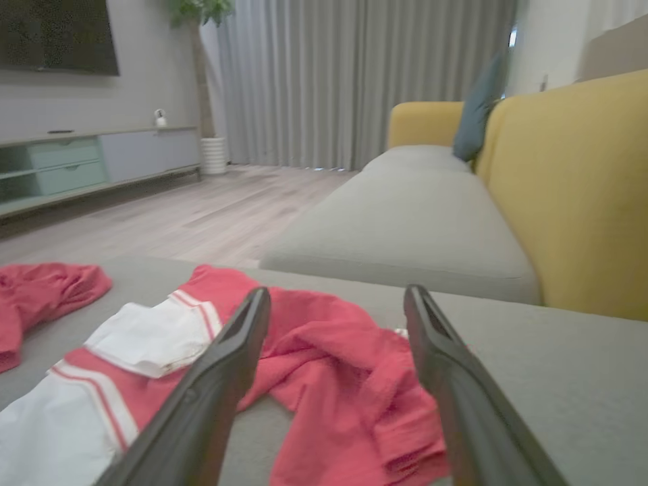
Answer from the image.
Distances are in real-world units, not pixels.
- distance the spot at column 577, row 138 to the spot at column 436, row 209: 34 cm
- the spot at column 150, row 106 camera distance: 311 cm
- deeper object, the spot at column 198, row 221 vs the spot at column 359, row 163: the spot at column 359, row 163
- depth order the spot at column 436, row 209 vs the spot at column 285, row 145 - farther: the spot at column 285, row 145
